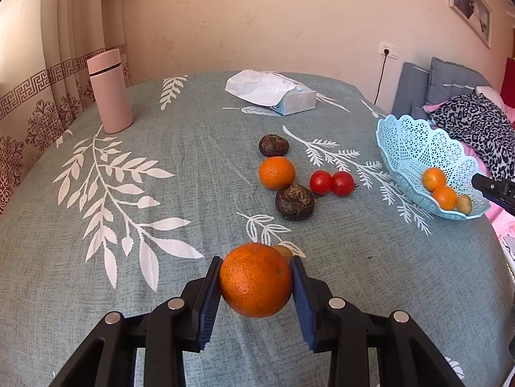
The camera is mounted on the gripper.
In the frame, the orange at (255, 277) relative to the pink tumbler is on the right.
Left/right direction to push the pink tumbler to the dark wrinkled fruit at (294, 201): right.
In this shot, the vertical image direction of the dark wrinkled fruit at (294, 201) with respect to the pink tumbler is down.
